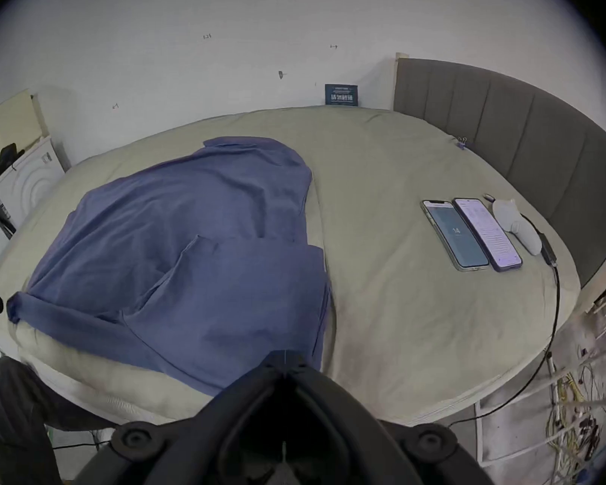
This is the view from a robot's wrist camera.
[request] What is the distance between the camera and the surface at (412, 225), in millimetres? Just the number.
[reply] 288
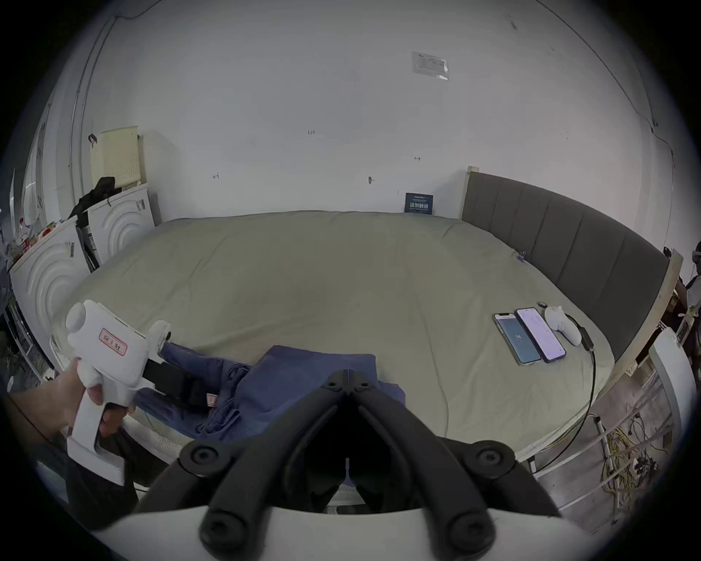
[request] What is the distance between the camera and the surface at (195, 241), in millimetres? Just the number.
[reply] 722
